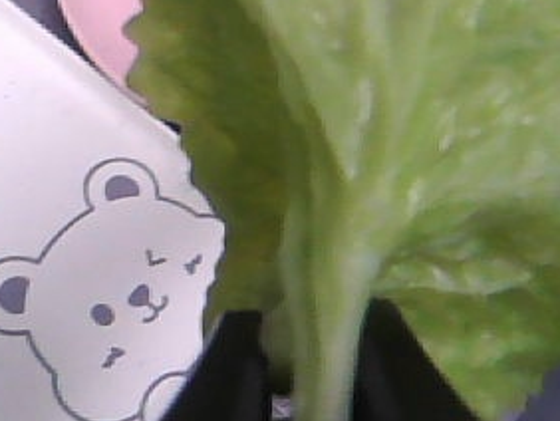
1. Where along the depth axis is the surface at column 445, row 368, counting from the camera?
0.132 metres.
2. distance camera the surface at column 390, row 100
0.106 metres.
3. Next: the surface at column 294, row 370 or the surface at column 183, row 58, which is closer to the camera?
The surface at column 294, row 370.
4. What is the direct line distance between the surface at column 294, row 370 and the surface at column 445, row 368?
0.035 metres.
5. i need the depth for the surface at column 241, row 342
0.106 metres.
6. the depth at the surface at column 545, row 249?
0.120 metres.
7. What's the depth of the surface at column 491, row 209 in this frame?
0.114 metres.
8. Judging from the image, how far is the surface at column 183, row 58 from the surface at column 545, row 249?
0.051 metres.
